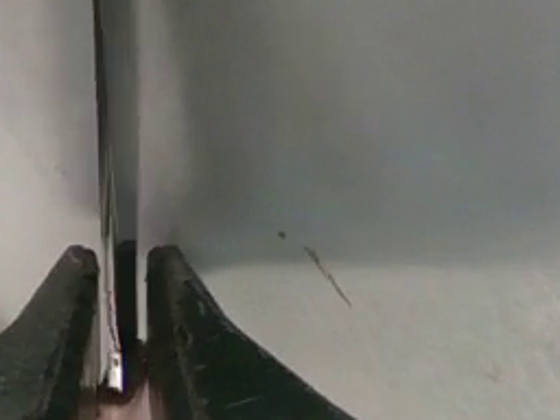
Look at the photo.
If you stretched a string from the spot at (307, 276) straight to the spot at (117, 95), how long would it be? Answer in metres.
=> roughly 0.036 metres
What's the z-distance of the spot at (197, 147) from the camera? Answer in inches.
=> roughly 5.0 inches
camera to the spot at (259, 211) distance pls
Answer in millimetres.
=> roughly 129 millimetres
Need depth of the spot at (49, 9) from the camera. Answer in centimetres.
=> roughly 12.2 centimetres
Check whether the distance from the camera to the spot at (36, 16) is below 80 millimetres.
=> nope
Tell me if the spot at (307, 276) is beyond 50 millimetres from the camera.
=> yep
